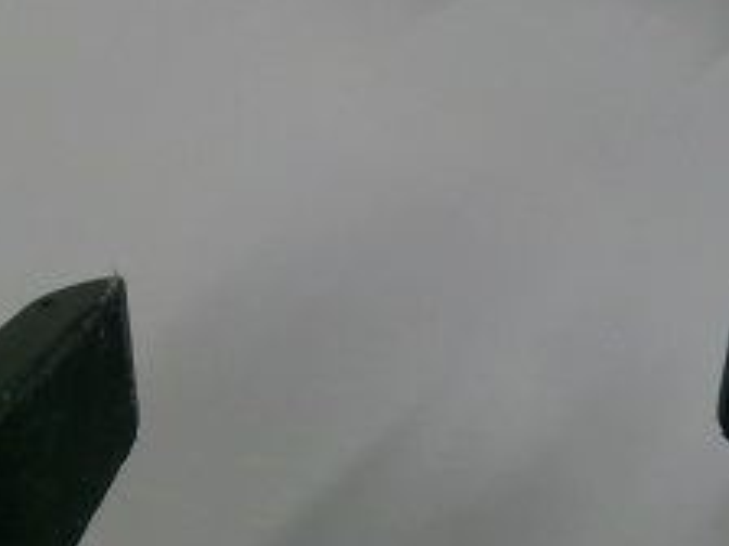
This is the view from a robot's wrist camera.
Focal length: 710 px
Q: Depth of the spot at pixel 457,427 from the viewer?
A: 5.6 in
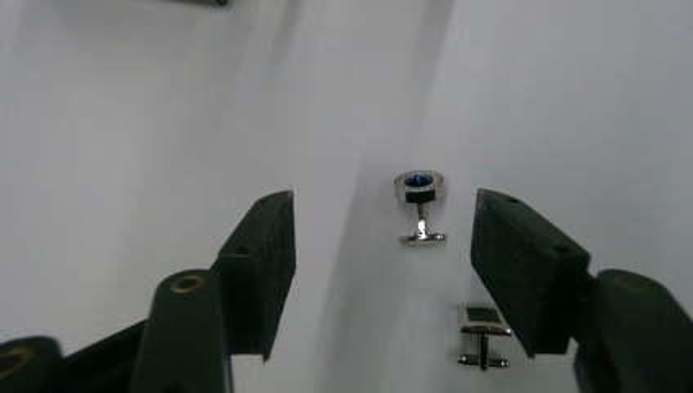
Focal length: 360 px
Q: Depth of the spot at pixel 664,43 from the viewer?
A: 5.2 in
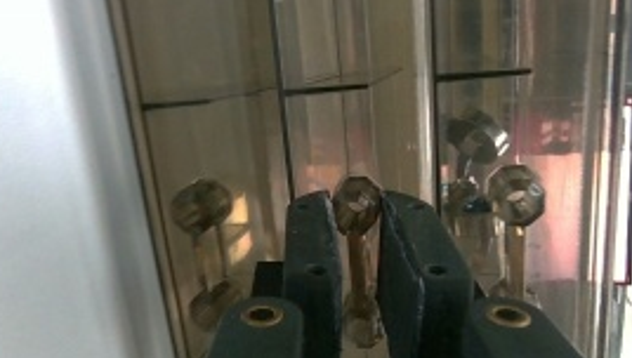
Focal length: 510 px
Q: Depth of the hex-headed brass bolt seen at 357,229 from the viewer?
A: 3.8 in
